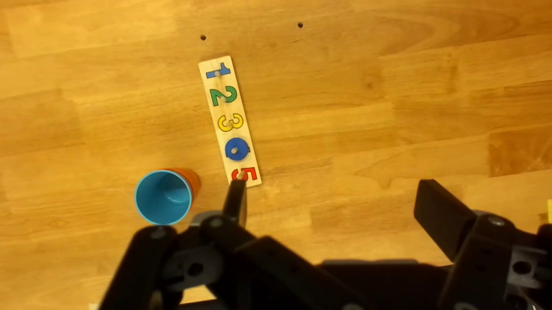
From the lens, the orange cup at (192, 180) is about 48.5 centimetres away.
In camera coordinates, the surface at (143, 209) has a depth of 45.9 centimetres.
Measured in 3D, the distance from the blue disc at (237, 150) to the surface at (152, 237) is 43.4 centimetres.
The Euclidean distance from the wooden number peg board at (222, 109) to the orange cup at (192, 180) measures 12.9 centimetres.
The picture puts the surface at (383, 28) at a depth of 51.8 centimetres.
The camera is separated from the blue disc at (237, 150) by 53.4 centimetres.
